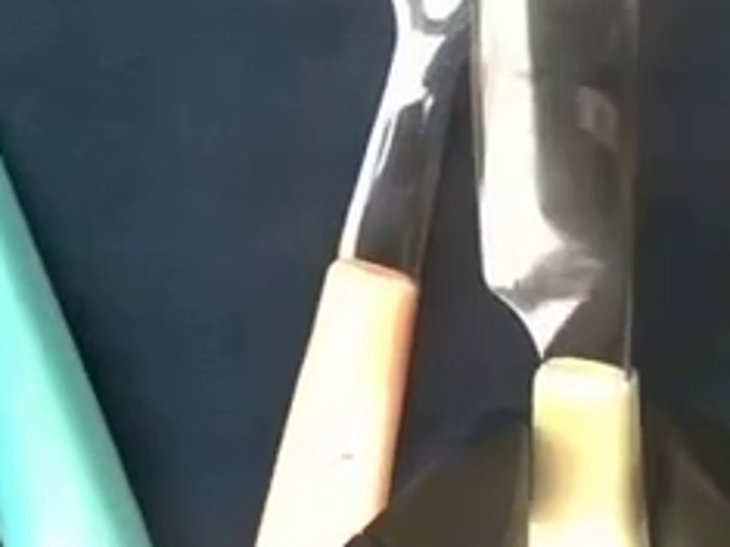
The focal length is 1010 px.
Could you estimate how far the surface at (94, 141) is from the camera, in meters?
about 0.12 meters
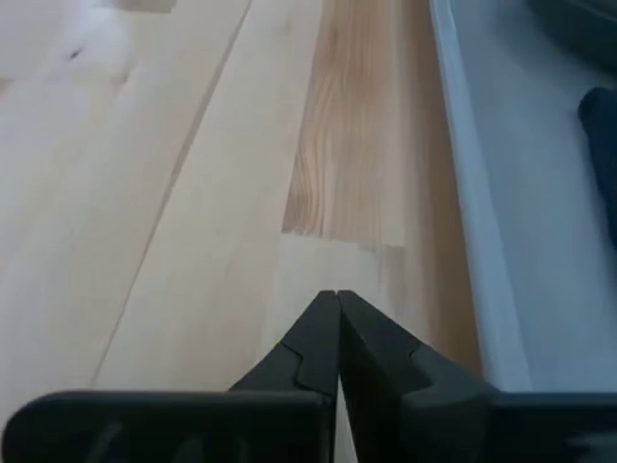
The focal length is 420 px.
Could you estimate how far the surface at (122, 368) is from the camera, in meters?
about 0.12 meters
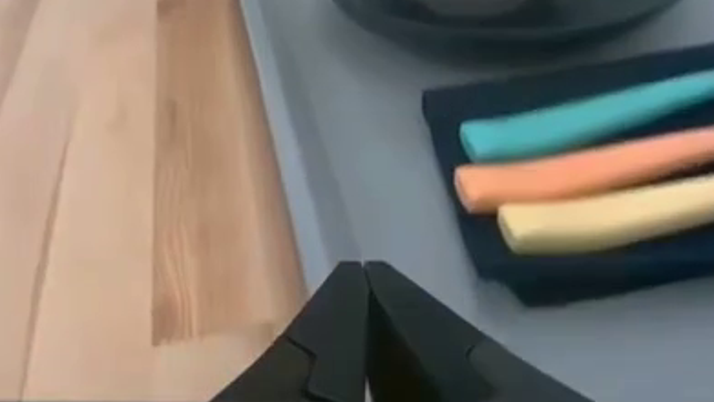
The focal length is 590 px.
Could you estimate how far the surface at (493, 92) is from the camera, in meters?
about 0.26 meters
